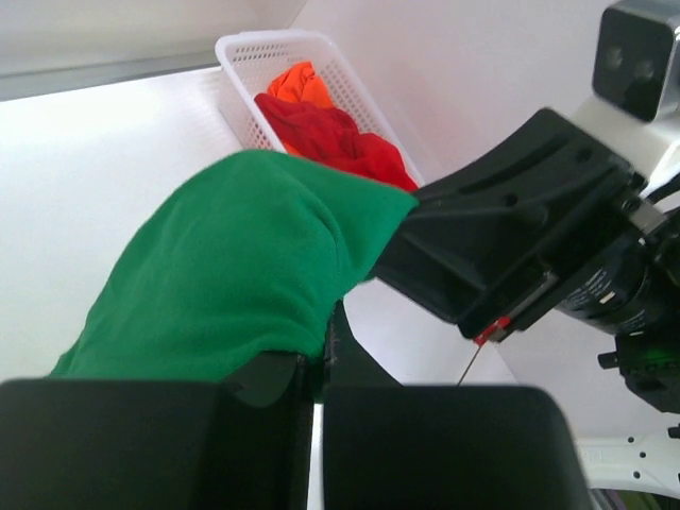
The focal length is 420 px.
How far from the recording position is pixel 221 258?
12.9cm

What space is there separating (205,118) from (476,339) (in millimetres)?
571

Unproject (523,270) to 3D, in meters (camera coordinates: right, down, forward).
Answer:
(0.082, 0.005, 0.187)

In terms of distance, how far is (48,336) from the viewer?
418 mm

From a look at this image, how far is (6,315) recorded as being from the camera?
1.324 feet

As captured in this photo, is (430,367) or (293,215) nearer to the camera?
(293,215)

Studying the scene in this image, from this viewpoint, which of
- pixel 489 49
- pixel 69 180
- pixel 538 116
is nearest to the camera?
pixel 538 116

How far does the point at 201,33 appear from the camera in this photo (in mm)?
647

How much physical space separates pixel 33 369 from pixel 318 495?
1.455 feet

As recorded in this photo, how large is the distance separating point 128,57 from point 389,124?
440mm

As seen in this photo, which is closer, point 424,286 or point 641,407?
point 424,286

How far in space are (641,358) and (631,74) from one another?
16.4 centimetres

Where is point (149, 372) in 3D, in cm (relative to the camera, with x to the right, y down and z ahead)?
(-5.2, 3.1, 11.4)

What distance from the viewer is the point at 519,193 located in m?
0.18

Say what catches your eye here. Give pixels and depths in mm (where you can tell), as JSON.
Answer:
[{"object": "basket", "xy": [239, 81]}, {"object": "green t-shirt", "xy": [234, 267], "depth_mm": 126}]

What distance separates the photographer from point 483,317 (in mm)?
197

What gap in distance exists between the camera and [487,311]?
19.6 centimetres

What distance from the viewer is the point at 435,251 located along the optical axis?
0.608ft
